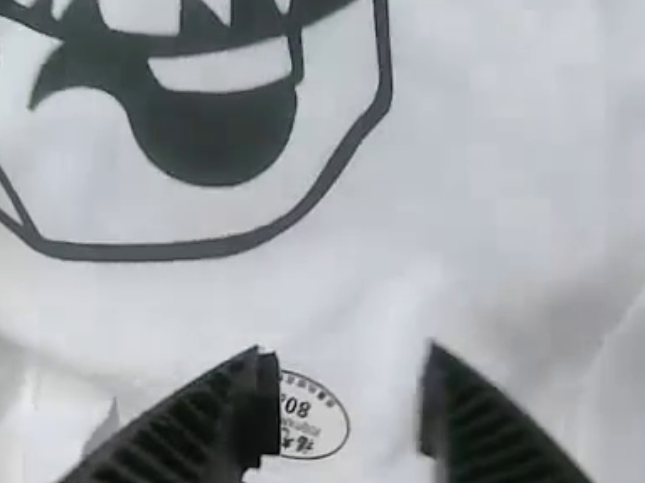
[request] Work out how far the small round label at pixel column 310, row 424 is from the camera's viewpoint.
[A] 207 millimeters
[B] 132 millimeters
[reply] [A]
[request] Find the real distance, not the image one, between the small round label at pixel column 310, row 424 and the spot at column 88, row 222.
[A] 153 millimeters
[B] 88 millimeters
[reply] [B]
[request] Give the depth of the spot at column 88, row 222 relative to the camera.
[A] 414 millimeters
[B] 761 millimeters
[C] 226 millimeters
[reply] [C]
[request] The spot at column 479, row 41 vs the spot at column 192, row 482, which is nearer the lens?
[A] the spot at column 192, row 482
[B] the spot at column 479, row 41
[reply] [A]
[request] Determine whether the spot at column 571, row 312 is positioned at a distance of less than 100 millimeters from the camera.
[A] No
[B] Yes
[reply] [A]
